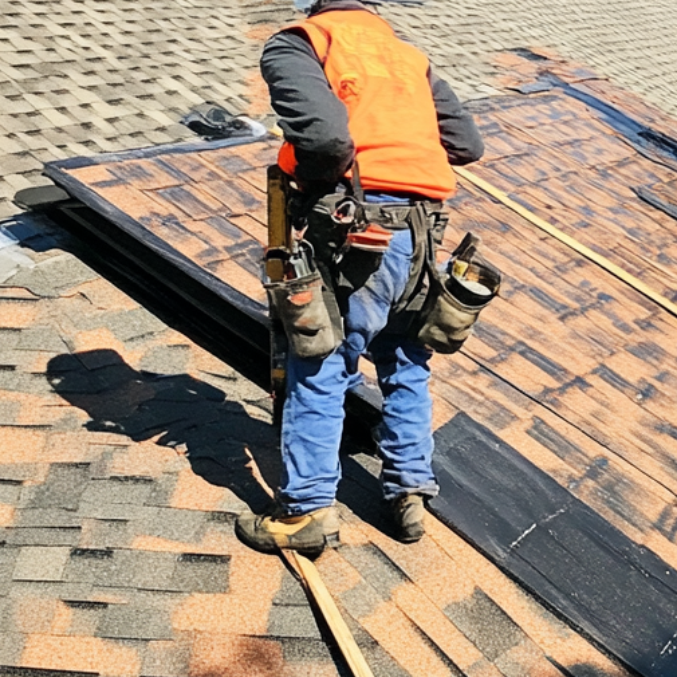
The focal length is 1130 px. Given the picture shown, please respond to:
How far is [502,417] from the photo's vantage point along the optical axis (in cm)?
448

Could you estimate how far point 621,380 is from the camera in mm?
5092

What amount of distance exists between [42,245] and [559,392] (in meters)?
2.31

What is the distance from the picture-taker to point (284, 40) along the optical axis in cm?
355

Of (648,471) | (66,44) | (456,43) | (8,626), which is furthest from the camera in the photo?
(456,43)

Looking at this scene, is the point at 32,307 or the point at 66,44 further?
the point at 66,44

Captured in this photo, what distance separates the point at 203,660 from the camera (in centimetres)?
326

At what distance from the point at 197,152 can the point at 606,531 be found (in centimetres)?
287

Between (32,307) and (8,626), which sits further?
(32,307)

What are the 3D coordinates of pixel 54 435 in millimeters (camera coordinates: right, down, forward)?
(-966, 322, 4053)

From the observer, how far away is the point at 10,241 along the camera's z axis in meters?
4.96

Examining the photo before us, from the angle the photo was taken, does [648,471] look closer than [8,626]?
No

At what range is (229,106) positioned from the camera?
6653 mm

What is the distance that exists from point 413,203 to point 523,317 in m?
1.80

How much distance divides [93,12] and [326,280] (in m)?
4.59

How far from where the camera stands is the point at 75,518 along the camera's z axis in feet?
12.2

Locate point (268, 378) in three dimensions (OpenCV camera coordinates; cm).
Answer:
(-27, 15, 451)

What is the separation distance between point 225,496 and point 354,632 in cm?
72

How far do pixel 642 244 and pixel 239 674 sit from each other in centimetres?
420

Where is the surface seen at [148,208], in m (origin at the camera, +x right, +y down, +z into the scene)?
(-0.81, -0.56, 4.94)

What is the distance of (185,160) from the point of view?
5.56m

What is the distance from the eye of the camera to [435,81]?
3953mm

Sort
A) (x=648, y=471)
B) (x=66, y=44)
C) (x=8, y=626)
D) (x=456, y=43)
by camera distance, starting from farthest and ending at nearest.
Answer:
(x=456, y=43), (x=66, y=44), (x=648, y=471), (x=8, y=626)
